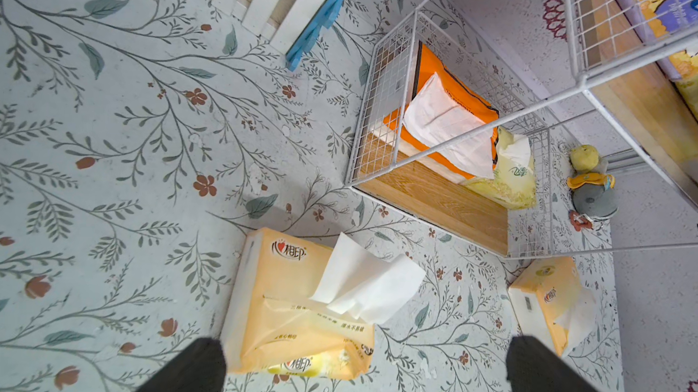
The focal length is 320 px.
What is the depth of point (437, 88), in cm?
34.1
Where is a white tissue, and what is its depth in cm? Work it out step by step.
Pixel: (365, 288)
Endpoints: (327, 263), (407, 301)
Size in pixels = √((407 − 327)² + (301 − 263)²) = 89 px
Physical size ≈ 7.1 cm
Depth = focal length × physical size / size in pixels = 320 × 7.1 / 89 = 25.5 cm
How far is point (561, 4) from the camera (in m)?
0.563
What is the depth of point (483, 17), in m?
0.611
